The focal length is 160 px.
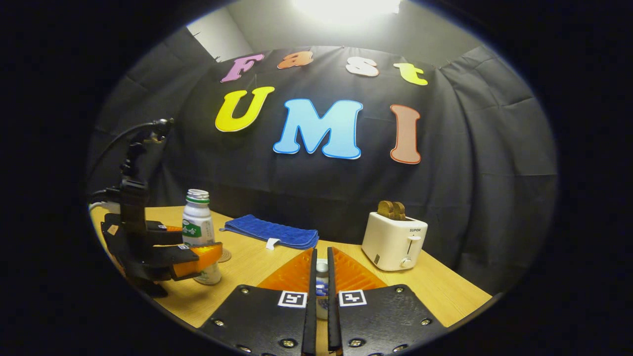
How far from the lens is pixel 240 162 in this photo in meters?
0.628

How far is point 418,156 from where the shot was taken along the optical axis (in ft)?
1.830

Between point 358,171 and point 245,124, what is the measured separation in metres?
0.545

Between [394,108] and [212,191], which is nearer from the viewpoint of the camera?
[394,108]

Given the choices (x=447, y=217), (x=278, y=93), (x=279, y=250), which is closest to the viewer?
(x=279, y=250)

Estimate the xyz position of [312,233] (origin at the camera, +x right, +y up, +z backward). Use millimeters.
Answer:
(-22, -223, -574)

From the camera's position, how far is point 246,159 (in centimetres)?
62.5

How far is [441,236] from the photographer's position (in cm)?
49.3

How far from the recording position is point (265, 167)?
0.621 meters

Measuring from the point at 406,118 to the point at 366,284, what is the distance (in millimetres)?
727

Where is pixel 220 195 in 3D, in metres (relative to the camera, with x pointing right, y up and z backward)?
(-0.466, -0.072, -0.650)

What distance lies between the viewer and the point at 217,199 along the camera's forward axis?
25.76 inches

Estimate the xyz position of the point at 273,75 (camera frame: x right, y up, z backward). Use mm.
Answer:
(-247, 674, -661)

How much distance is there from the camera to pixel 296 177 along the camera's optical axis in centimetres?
60.7

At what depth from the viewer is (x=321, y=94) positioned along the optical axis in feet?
2.025

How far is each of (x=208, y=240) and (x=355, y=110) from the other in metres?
0.688

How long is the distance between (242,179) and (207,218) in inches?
18.84

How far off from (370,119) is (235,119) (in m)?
0.614

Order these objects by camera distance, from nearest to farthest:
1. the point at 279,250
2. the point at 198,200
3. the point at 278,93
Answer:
the point at 198,200 < the point at 279,250 < the point at 278,93

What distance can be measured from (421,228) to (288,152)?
54.5 centimetres

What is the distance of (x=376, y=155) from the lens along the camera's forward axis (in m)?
0.574

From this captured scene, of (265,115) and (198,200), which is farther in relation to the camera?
(265,115)
